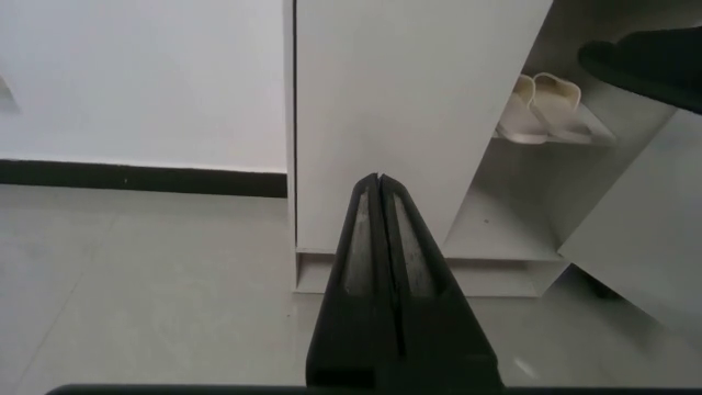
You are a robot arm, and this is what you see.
Find the distance between the spot at pixel (x=236, y=92) and the camera. Tell me briefly. 0.645 m from the camera.
What is the distance between the camera and the spot at pixel (x=181, y=211)? Tell me briefly. Close to 0.751 m.
Next: the spot at pixel (x=61, y=72) or the spot at pixel (x=511, y=162), which is closer to the camera? Answer in a sentence. That's the spot at pixel (x=61, y=72).
what is distance of the spot at pixel (x=684, y=375) to the camera
Tell me briefly. 0.616 m from the camera.
At what distance from the camera does the spot at pixel (x=279, y=339) appear? Answer in a sentence. I'd estimate 0.587 m.
